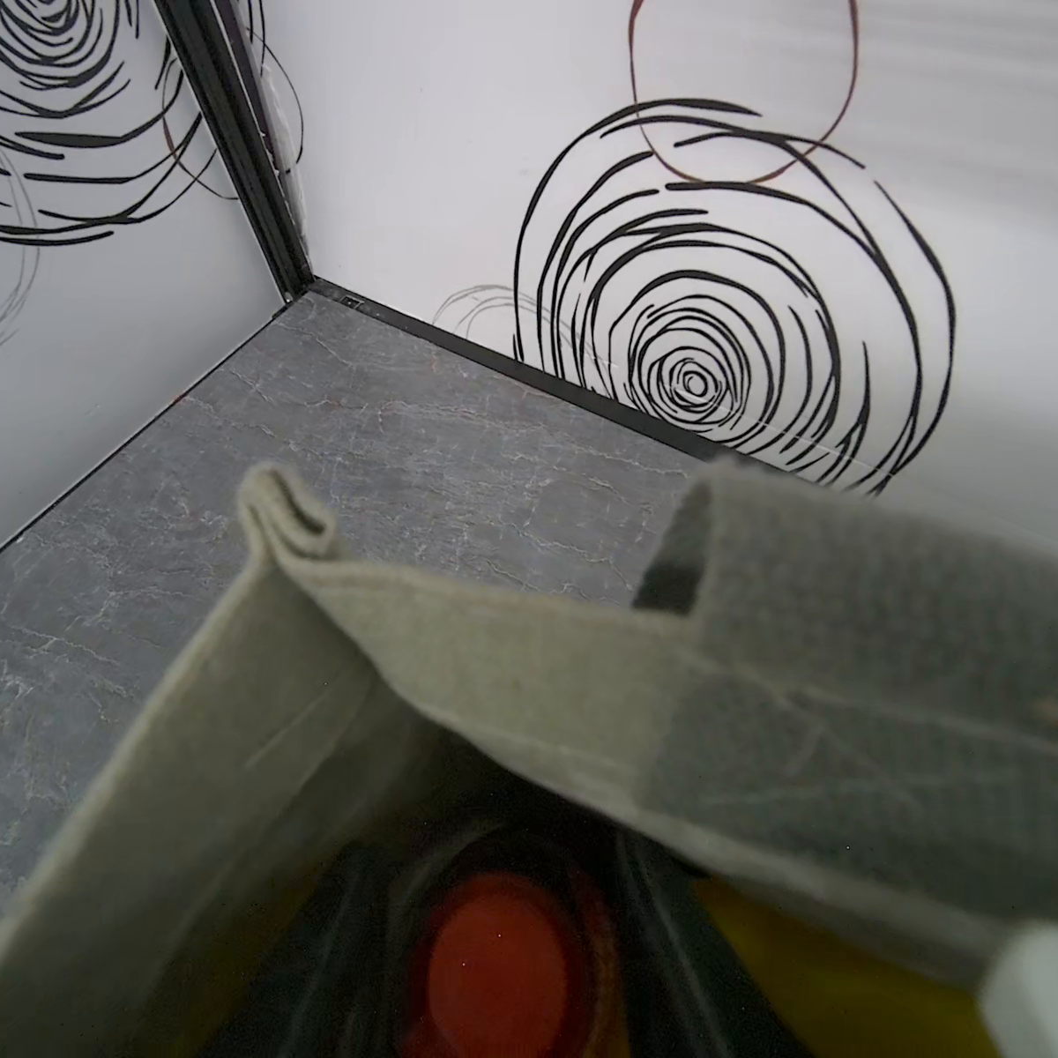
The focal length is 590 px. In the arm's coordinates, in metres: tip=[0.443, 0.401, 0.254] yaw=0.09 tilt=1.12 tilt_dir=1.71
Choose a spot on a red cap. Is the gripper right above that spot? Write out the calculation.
Red cap: at (499, 952)
Spot straight below the gripper: (546, 961)
Offset right in the picture ≈ 0.000 m
Offset up in the picture ≈ -0.011 m
Picture right, in the arm's axes = (cos(yaw), sin(yaw)) = (cos(0.09), sin(0.09)) = (0.996, 0.090)
Picture up, in the arm's axes = (-sin(yaw), cos(yaw)) = (-0.090, 0.996)
Move = offset right · picture right + offset up · picture up = 0.000 · (0.996, 0.090) + (-0.011) · (-0.090, 0.996) = (0.001, -0.011) m
Target = tip + move = (0.443, 0.401) + (0.001, -0.011) = (0.444, 0.390) m
Length of the move = √(0.001² + (-0.011)²) = 0.011 m
Lined up (within 0.02 m)? 0.011 < 0.02, so yes
